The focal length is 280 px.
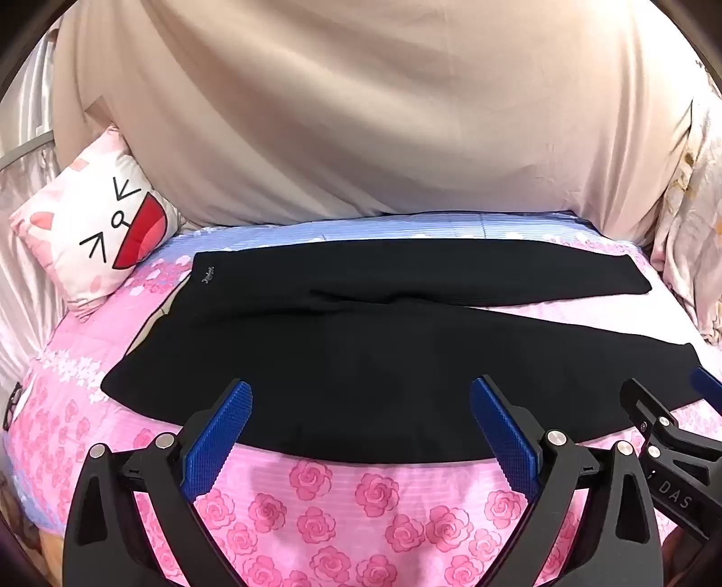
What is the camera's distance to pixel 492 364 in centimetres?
26.3

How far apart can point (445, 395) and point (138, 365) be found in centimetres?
37.4

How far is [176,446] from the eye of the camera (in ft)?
0.198

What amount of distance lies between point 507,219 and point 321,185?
14.98 inches

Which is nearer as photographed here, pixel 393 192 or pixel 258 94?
pixel 258 94

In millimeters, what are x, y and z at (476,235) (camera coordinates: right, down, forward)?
(212, -125, 480)

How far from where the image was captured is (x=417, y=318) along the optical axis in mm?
319

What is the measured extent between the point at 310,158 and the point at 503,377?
42.6 cm

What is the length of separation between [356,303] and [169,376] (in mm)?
249

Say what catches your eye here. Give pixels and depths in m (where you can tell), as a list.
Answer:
- pink rose-print cover (343, 501): 0.177 m
- cartoon-face pillow (97, 235)
- black pants (384, 361): 0.278 m

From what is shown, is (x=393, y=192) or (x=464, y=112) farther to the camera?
(x=393, y=192)

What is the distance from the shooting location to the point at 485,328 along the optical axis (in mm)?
298

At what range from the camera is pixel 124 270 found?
44.2 cm

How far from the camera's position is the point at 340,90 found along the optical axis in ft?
1.001

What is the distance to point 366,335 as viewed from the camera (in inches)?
12.05

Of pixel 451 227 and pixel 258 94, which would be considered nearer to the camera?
pixel 258 94

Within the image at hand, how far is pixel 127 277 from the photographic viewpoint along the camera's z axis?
1.546 ft

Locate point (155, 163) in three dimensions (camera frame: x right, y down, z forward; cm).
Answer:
(-45.2, -30.5, 42.5)
